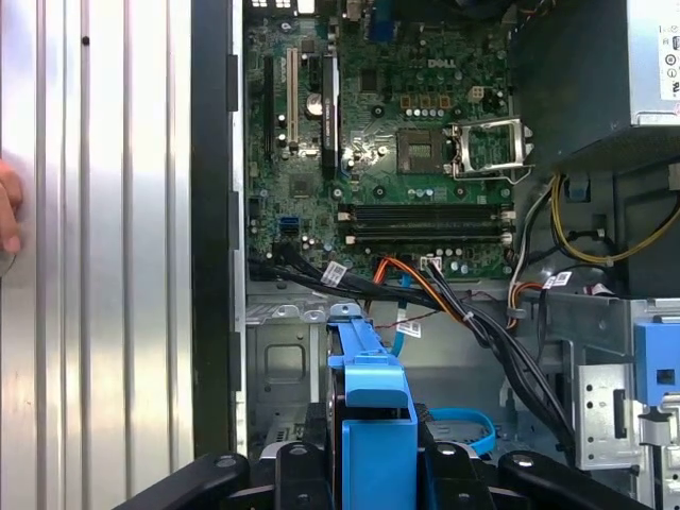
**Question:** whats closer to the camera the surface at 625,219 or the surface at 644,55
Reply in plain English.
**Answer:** I'd say the surface at 644,55.

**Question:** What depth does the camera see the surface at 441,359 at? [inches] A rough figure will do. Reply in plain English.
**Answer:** 16 inches or so.

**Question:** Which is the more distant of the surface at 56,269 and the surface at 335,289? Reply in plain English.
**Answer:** That would be the surface at 56,269.

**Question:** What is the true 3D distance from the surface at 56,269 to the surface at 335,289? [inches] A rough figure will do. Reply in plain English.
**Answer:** My estimate is 11 inches.

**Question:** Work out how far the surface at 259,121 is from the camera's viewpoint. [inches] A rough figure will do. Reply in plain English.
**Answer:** Looks like 15 inches.

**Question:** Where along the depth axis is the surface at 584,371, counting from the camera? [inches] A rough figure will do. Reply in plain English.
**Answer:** The depth is 10 inches.

